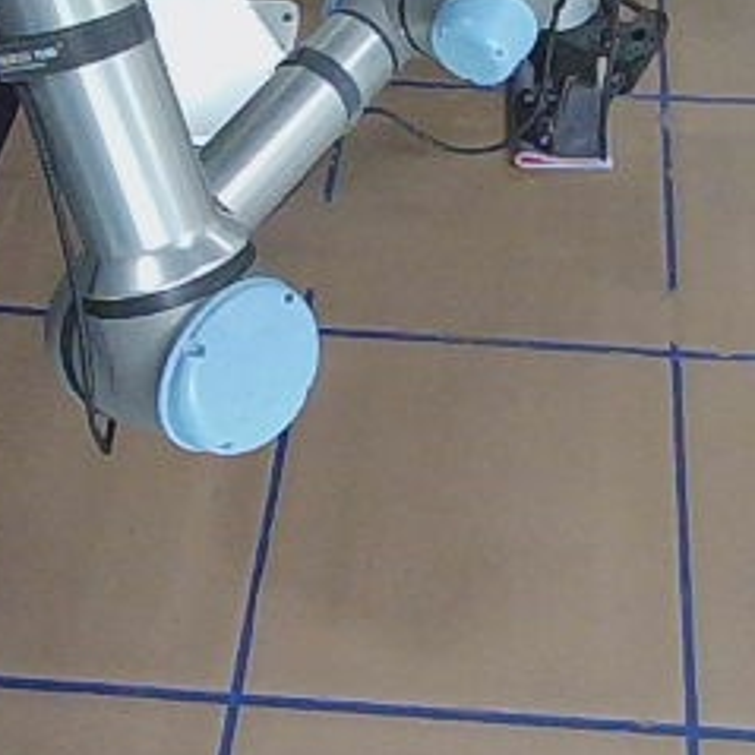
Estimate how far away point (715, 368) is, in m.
1.224
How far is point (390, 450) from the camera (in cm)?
116.6
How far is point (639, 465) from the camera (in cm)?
115.6
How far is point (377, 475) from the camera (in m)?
1.150
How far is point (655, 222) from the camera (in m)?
1.349
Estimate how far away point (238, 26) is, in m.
1.413
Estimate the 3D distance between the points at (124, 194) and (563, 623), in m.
0.578
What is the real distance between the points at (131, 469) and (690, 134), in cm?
77.1
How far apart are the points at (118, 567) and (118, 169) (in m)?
0.522
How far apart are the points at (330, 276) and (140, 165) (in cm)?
61.2
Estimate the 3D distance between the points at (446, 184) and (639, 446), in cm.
40.9
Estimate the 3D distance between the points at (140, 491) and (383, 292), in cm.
33.8
